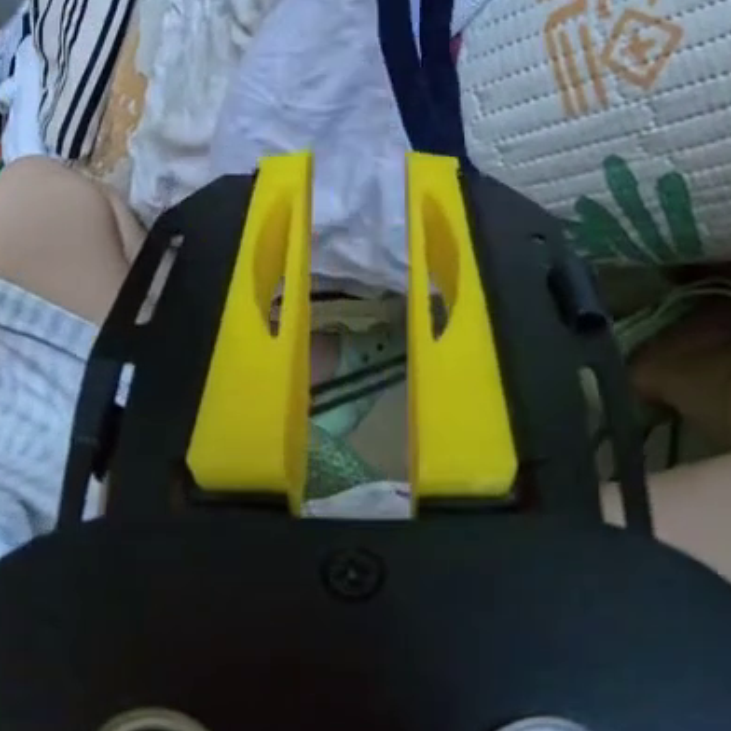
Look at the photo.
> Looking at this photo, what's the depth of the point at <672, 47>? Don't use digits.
six inches
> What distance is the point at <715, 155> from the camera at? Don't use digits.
seven inches
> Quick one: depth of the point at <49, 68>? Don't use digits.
twenty-one inches
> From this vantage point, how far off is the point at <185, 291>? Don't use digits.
three inches
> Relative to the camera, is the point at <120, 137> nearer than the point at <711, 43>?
no
